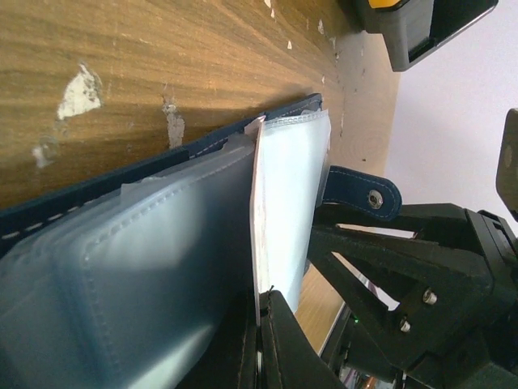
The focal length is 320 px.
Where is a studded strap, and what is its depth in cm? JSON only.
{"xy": [365, 194], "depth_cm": 16.5}
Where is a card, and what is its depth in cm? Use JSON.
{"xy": [256, 210], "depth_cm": 8.3}
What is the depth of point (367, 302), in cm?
15.9
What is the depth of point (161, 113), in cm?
7.0
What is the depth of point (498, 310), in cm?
12.4
